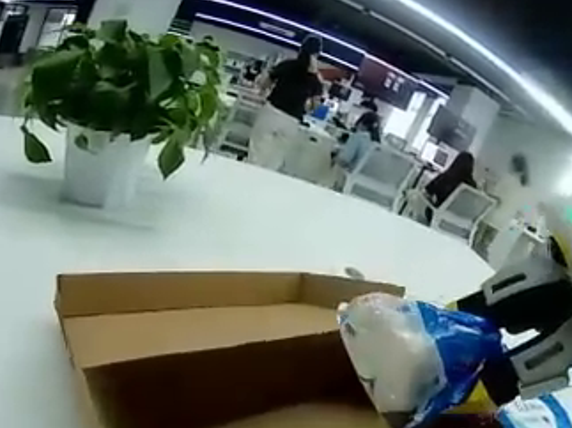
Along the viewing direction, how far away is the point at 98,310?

around 1.0 ft

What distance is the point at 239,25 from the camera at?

around 19.0 ft

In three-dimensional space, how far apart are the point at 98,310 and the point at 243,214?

around 1.4 ft

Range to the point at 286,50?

around 19.8 ft

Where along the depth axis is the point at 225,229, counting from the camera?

around 2.1 ft

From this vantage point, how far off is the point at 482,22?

around 11.6 ft

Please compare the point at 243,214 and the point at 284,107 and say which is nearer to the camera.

the point at 243,214

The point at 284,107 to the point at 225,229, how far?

around 7.6 ft

